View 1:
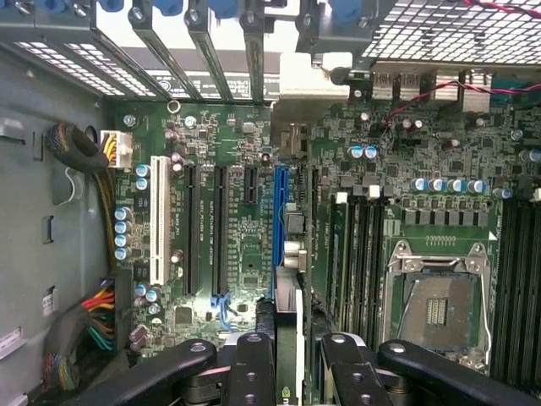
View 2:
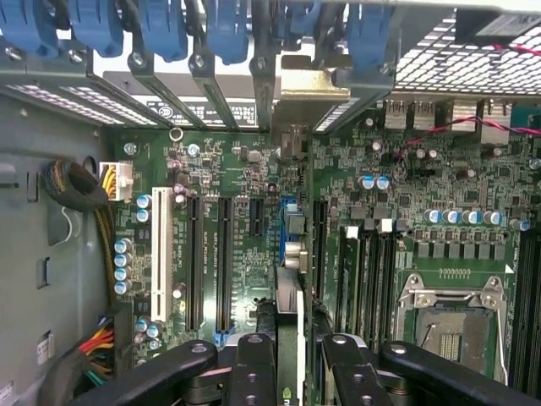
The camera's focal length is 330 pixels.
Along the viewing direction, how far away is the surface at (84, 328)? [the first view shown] The depth is 187 mm.
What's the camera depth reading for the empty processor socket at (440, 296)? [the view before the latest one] The camera is 237 mm from the empty processor socket at (440, 296).
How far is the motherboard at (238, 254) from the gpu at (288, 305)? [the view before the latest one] Estimated: 108 mm.
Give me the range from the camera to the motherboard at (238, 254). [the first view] Approximately 235 mm.
